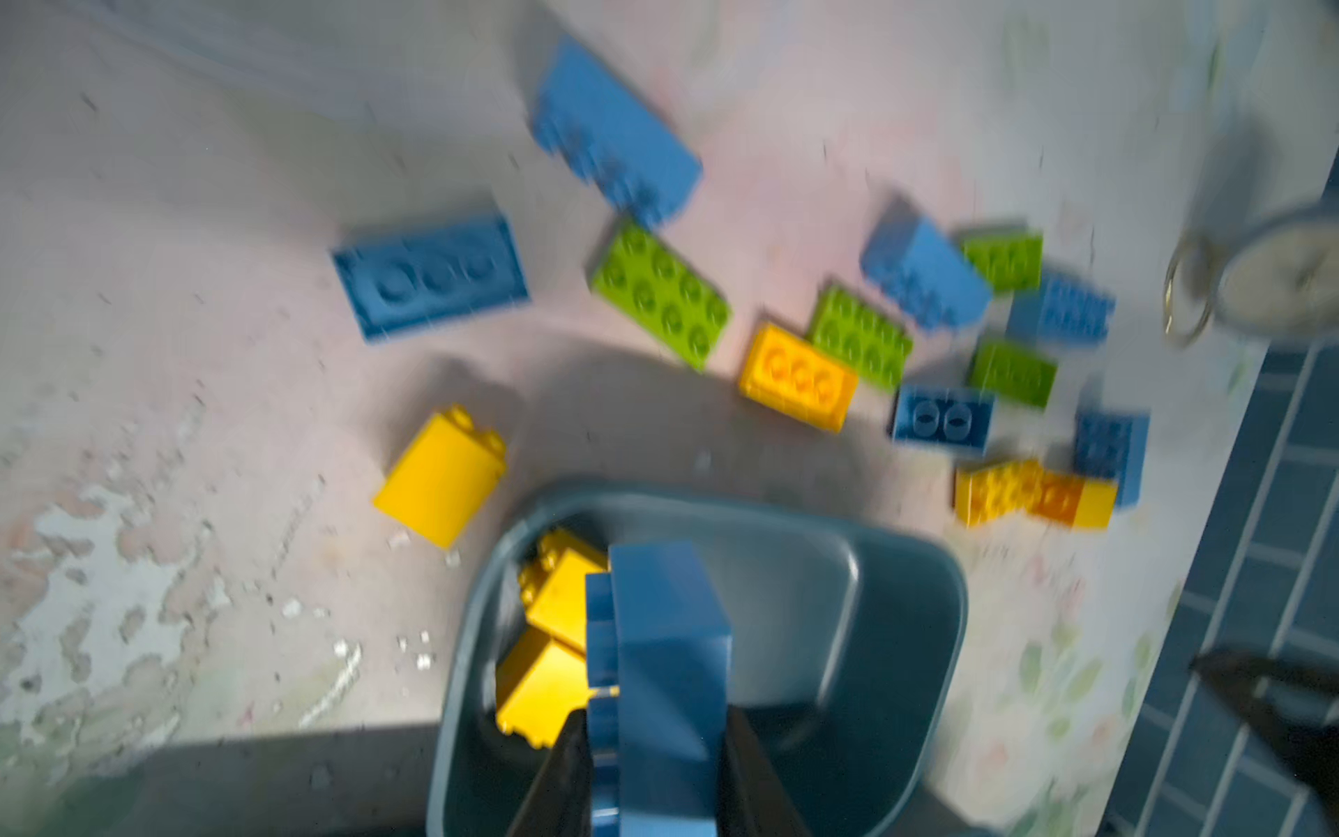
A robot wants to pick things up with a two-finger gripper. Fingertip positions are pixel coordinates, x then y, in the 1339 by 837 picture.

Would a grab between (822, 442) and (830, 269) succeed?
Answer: Yes

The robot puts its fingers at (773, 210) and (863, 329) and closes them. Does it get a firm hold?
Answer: No

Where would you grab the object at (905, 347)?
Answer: [[805, 442], [830, 269]]

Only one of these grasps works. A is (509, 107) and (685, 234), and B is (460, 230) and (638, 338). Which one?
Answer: A

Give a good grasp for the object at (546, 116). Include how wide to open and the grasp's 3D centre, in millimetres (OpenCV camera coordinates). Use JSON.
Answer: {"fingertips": [[589, 229], [659, 112]], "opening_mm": 57, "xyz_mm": [-12, -114, 201]}

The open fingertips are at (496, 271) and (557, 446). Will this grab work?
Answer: No

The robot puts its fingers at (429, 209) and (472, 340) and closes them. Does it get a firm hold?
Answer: Yes

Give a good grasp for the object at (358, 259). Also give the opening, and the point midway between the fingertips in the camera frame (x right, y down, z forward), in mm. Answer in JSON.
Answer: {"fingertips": [[413, 204], [463, 349]], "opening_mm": 53, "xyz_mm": [-86, -66, 188]}

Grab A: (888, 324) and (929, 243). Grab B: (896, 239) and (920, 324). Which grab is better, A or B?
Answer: A

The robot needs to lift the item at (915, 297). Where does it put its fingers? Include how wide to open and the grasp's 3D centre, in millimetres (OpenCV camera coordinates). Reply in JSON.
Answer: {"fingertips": [[858, 240], [945, 333]], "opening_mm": 86, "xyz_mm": [144, -88, 267]}

